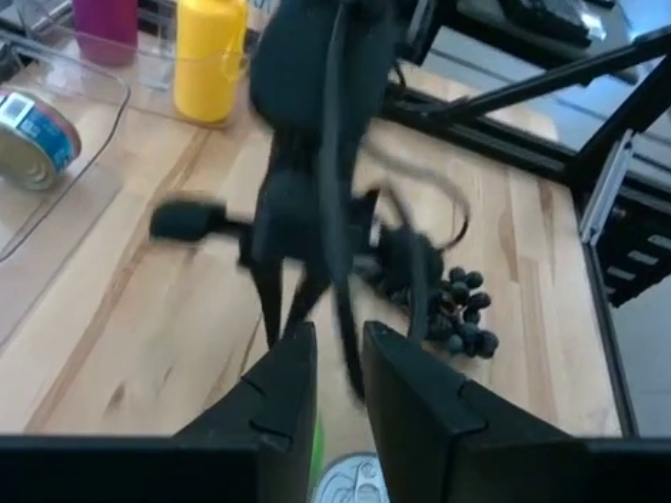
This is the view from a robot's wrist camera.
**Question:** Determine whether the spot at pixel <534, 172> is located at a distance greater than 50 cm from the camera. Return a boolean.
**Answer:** true

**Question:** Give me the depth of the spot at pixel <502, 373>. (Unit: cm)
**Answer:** roughly 46 cm

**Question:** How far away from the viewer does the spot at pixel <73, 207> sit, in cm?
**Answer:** roughly 42 cm

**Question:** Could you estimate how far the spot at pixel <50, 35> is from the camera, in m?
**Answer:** roughly 0.53 m

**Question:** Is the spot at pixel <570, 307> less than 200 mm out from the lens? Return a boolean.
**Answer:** false

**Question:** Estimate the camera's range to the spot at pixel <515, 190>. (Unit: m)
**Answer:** roughly 0.66 m

